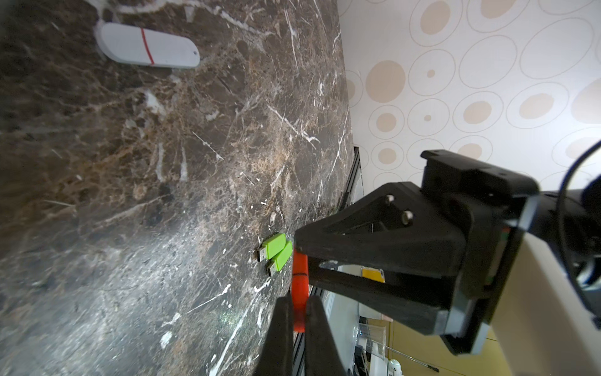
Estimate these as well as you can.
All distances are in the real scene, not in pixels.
how far between point <202, 165> and point <334, 254>
My estimate is 4.8 inches.

Which sits in front relative to the camera, point <510, 53> or point <345, 253>?
point <345, 253>

Say the depth of point <334, 254>.
4.5 inches.

Compute the norm of the vector from point <186, 147> to point <376, 284>.
Roughly 6.1 inches.

depth of point <392, 315>
Looks like 4.6 inches.

Tell which is farther away: point <376, 284> or point <202, 165>.
Point <202, 165> lies farther out.

how far point <345, 253> from point <510, 53>
roughly 26.0 inches

